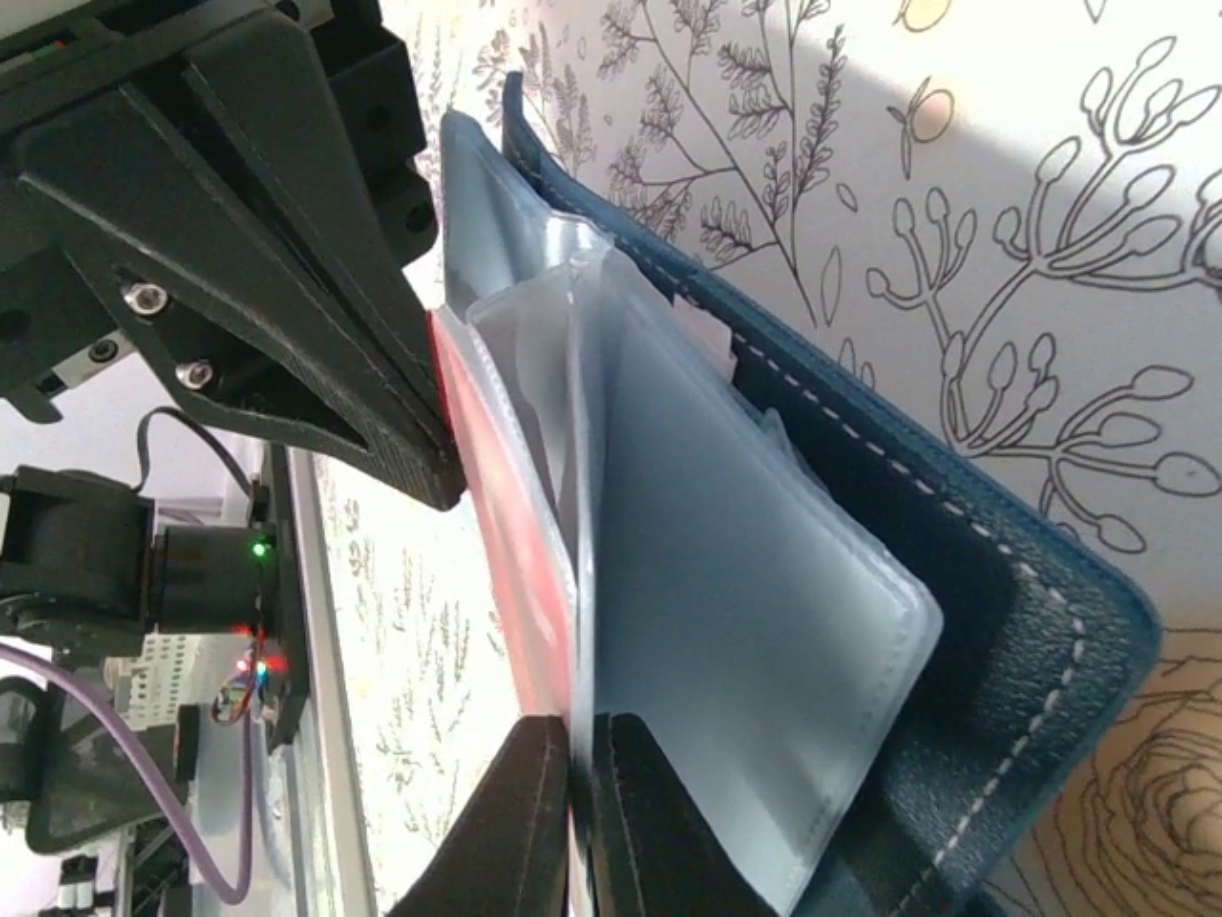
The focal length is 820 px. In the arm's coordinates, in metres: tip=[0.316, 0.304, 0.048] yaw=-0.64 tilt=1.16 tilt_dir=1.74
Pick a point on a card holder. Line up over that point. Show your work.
Card holder: at (1039, 663)
Where the gripper would land: (685, 751)
Error right in the image ≈ 0.046 m
Error up in the image ≈ 0.010 m
Image right, in the arm's axes = (cos(yaw), sin(yaw)) = (cos(-0.64), sin(-0.64)) = (0.802, -0.597)
Image up, in the arm's axes = (-sin(yaw), cos(yaw)) = (0.597, 0.802)
Move = error right × image right + error up × image up = 0.046 × (0.802, -0.597) + 0.010 × (0.597, 0.802) = (0.043, -0.019) m
Target = tip + move = (0.316, 0.304) + (0.043, -0.019) = (0.359, 0.285) m
Length of the move = √(0.043² + (-0.019)²) = 0.047 m
Lined up before moving (within 0.02 m)? 0.047 ≥ 0.02, so no
